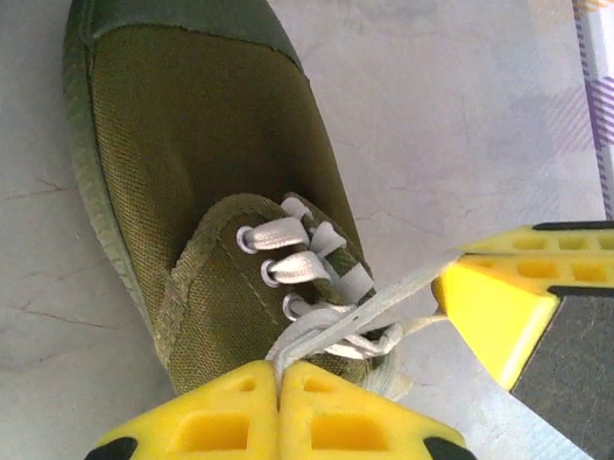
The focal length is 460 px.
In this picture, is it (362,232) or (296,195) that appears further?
(362,232)

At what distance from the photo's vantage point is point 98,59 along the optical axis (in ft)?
0.407

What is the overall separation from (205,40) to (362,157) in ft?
0.421

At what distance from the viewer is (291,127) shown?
164 mm

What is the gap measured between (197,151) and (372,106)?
0.155 metres

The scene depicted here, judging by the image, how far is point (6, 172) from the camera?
0.135 m

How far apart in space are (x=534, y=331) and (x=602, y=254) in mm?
35

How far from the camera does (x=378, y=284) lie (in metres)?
0.251

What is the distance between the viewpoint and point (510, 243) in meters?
0.156

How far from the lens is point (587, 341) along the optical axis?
0.410ft

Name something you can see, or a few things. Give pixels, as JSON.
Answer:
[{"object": "lace", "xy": [344, 318]}]

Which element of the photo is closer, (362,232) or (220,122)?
(220,122)

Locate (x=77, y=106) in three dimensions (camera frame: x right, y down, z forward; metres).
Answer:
(-0.067, -0.036, 0.128)

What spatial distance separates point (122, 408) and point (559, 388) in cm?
13.5

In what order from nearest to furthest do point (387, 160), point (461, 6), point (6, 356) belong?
point (6, 356) → point (387, 160) → point (461, 6)

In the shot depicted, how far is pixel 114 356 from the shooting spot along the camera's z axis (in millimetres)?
153

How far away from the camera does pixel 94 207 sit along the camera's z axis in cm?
13.5

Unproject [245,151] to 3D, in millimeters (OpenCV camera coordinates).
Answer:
(-20, -25, 147)
